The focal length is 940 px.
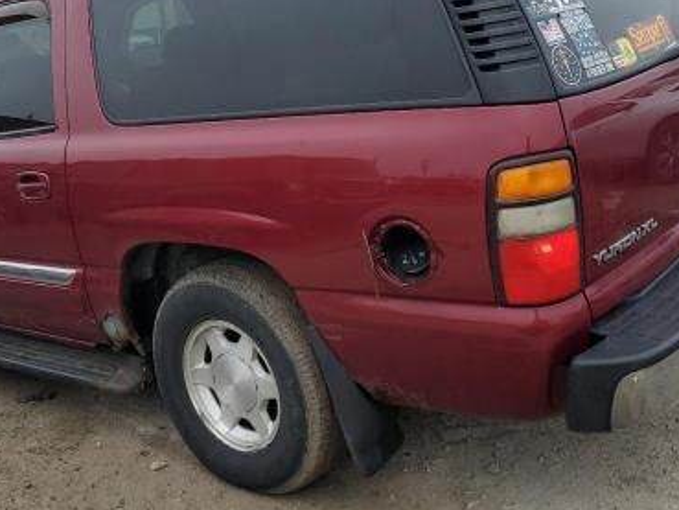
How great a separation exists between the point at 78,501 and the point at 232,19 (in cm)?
181

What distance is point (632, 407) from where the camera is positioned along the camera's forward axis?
2.46m

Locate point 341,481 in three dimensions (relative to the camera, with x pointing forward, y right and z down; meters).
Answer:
(3.34, 0.00, 0.78)

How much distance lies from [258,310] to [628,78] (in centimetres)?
127

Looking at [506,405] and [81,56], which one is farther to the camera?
[81,56]

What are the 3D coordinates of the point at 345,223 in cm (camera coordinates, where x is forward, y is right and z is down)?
(261, 1, -9)

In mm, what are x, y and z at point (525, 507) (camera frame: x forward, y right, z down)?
(3127, 589, 802)

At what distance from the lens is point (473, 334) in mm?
2490

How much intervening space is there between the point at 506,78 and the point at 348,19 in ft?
1.67

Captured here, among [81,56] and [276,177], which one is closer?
[276,177]

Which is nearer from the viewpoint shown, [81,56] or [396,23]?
[396,23]

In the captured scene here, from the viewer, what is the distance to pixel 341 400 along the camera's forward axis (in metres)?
2.88

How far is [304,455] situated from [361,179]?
100 centimetres

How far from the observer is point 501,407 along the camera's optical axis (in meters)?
2.58

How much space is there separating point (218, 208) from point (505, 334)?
0.97 m

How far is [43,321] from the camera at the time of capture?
3.78 meters

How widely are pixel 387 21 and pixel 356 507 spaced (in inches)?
63.4

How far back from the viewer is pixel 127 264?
3.29 m

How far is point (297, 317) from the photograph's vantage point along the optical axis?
9.61 feet

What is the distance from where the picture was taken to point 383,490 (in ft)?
10.8

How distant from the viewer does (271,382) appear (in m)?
3.07
